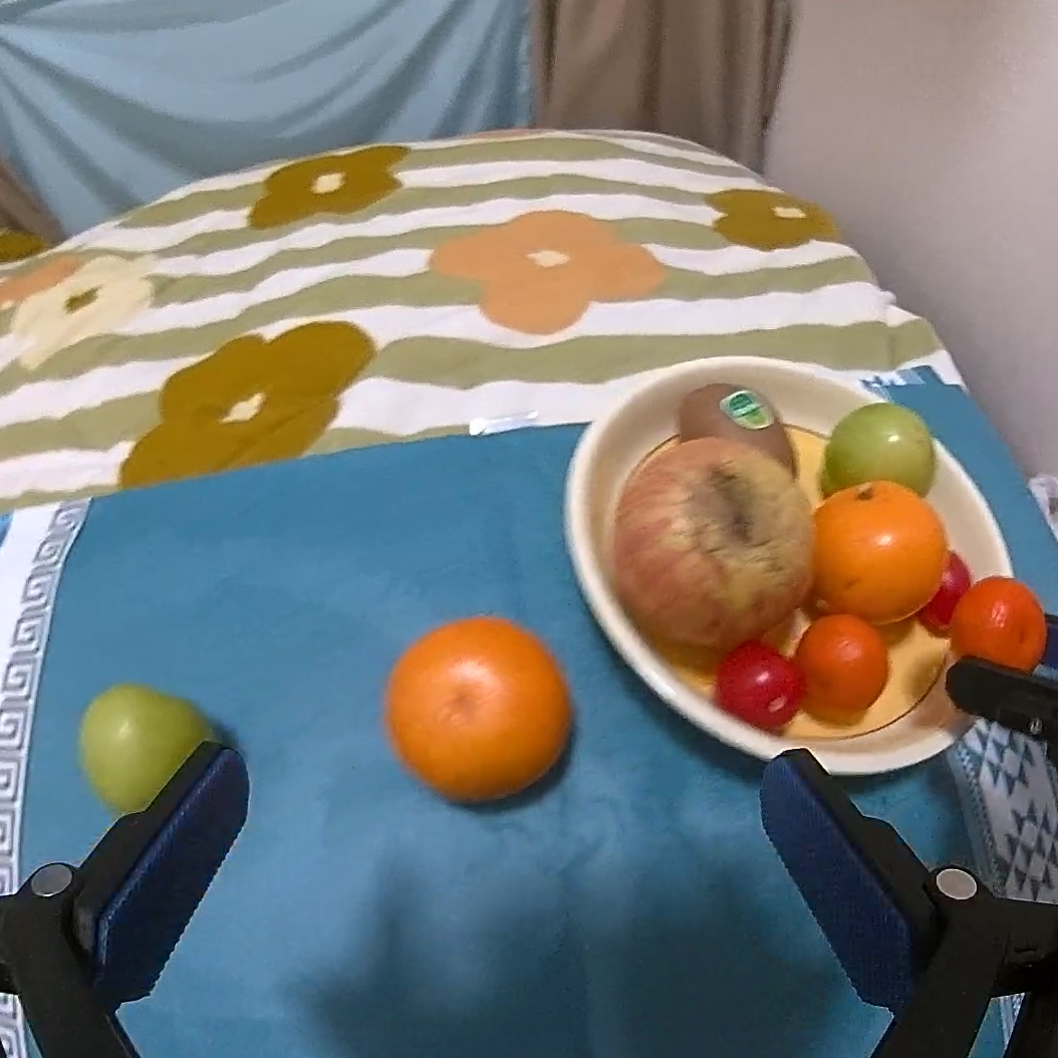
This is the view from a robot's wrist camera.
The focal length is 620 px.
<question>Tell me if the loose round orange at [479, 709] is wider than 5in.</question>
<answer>No</answer>
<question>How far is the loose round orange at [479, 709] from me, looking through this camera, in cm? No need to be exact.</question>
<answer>That's 18cm.</answer>
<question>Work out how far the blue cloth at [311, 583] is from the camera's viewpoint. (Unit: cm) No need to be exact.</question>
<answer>It's roughly 25cm from the lens.</answer>
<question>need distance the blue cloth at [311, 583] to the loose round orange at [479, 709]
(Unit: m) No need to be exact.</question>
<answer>Roughly 0.11m.</answer>
